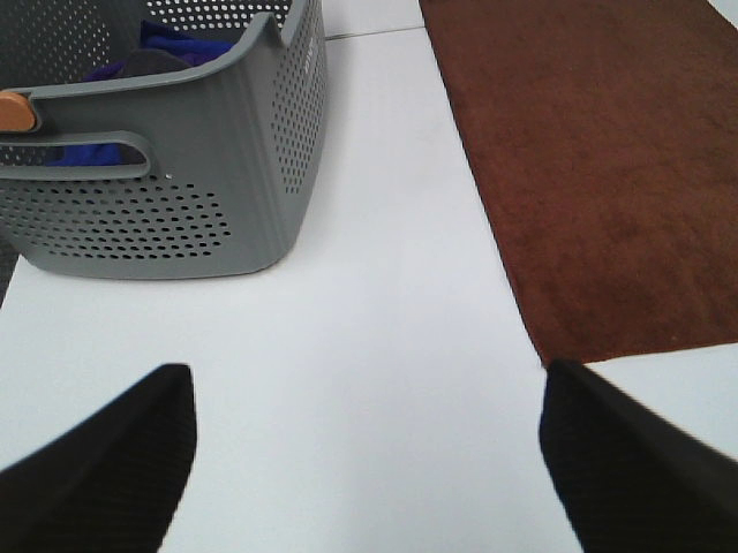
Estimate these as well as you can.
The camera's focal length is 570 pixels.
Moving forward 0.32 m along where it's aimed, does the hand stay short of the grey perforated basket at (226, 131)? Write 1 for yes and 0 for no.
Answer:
0
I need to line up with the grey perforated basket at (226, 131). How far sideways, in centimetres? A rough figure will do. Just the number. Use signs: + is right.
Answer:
-8
